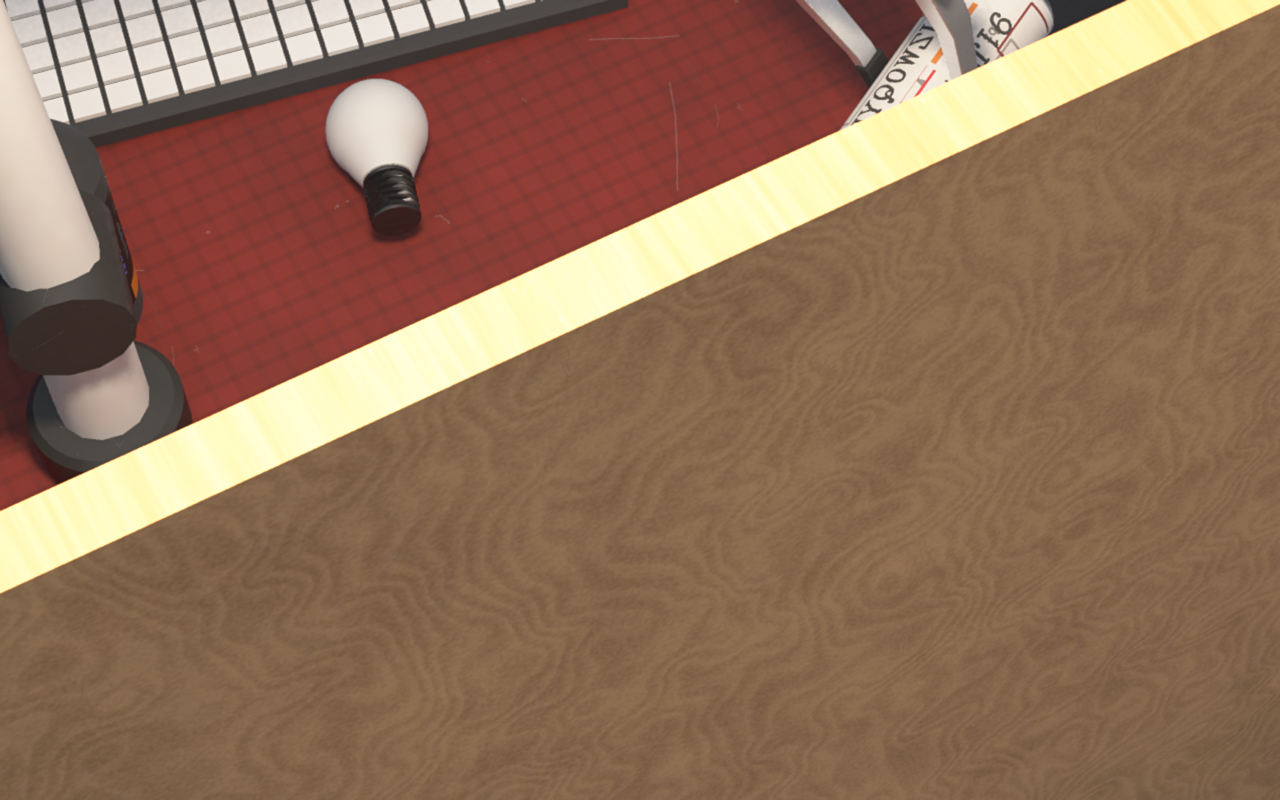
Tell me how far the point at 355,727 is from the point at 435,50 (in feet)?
2.327

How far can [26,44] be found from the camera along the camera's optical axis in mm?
1436

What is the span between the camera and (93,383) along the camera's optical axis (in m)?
1.248

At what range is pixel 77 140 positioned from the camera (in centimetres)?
127.0

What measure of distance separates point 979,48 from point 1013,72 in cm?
57.2

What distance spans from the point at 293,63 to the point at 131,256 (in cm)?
13.3

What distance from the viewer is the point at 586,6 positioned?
144.4 cm

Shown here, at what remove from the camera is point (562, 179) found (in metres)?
1.401

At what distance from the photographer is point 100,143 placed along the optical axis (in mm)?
1415

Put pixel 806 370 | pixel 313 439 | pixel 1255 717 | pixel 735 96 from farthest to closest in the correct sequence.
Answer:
1. pixel 735 96
2. pixel 1255 717
3. pixel 806 370
4. pixel 313 439

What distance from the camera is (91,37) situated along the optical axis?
56.48 inches

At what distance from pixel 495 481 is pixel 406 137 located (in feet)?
2.228

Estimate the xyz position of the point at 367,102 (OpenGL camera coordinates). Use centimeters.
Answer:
(-13.4, 14.7, -136.6)

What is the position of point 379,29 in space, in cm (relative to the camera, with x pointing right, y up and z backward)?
(-13.5, 19.1, -143.3)

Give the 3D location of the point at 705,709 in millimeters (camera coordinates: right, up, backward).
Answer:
(21, -100, -897)

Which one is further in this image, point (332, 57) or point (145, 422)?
point (332, 57)

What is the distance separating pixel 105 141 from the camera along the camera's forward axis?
141.4 cm

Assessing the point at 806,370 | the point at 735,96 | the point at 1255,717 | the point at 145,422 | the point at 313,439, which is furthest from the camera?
the point at 735,96

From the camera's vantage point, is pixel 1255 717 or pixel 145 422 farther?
pixel 145 422

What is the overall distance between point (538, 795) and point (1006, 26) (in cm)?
53.1

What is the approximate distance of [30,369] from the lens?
3.965 ft

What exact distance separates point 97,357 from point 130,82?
0.820 feet

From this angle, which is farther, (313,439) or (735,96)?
(735,96)
